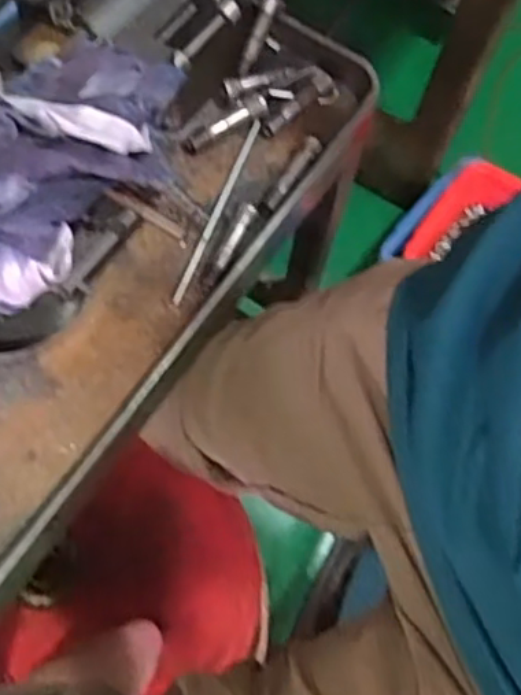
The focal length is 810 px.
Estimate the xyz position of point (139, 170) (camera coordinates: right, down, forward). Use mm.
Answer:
(-68, -99, 438)

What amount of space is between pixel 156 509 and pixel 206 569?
0.271 feet

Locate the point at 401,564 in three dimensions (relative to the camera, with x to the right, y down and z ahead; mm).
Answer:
(74, 113, 461)

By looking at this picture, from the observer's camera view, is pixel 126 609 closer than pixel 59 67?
No

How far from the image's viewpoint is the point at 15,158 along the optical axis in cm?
39.9

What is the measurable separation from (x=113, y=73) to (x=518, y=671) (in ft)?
1.174

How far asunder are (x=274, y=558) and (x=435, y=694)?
875mm

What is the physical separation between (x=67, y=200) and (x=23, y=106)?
56mm

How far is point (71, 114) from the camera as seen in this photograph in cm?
41.3

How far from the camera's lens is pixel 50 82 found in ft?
1.430

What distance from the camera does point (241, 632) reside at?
2.859 ft

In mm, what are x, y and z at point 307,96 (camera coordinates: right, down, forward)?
(43, -227, 710)

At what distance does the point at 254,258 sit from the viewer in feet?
2.065

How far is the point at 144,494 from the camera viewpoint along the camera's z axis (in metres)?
0.925

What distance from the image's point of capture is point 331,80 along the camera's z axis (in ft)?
2.343

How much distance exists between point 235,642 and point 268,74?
56.3cm

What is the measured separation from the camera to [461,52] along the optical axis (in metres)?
1.058

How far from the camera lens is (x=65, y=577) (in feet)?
2.859

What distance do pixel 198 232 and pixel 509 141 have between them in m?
1.159
